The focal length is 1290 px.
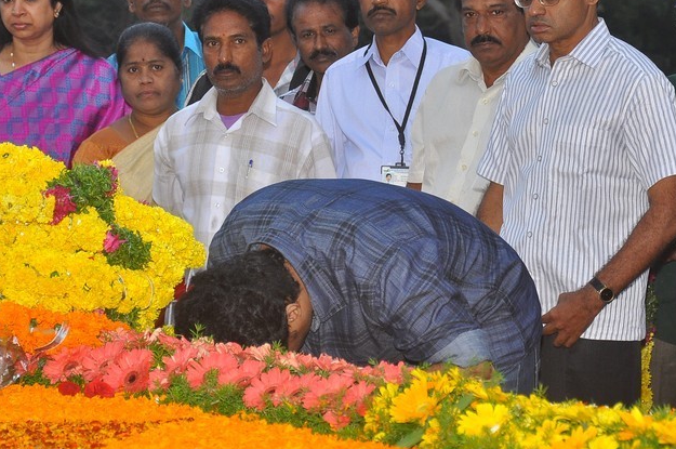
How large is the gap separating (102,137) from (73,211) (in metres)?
1.70

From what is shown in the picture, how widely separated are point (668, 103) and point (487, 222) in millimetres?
956

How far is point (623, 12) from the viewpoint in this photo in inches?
1071

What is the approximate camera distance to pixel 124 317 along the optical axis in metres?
4.52

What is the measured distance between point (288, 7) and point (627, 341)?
9.79 ft

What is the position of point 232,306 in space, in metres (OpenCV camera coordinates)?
(-0.29, 0.23, 3.56)

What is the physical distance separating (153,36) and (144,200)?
0.89 m

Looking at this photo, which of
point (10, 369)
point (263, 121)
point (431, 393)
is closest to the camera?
point (431, 393)

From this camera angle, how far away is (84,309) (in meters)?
4.31

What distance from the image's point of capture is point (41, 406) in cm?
373

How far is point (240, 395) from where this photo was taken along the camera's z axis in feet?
11.9

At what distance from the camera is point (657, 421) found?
310cm

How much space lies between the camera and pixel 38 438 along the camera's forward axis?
334cm

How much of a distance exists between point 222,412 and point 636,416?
1162 millimetres

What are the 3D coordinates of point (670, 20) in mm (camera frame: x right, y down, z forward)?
(6878, -4245, 27027)

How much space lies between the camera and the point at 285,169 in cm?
560

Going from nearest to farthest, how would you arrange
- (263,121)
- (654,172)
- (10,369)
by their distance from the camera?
1. (10,369)
2. (654,172)
3. (263,121)

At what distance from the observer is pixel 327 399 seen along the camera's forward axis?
3476 mm

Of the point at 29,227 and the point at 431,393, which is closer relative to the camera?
the point at 431,393

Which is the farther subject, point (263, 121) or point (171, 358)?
point (263, 121)

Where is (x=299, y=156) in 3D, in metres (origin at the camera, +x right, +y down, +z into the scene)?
(-0.17, -0.30, 5.63)

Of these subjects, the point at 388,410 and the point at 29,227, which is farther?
the point at 29,227

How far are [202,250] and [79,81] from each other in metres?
1.83
